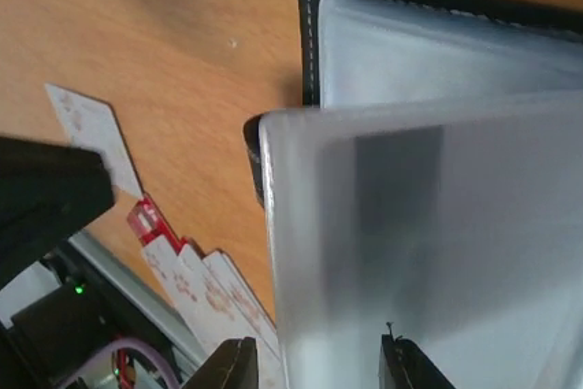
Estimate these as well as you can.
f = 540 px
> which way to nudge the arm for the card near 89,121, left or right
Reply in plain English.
Looks like left.
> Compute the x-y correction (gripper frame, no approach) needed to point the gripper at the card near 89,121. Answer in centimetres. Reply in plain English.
Move the gripper 12.1 centimetres to the left and 2.6 centimetres down.
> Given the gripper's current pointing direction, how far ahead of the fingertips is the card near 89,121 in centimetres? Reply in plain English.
Something like 19.5 centimetres.
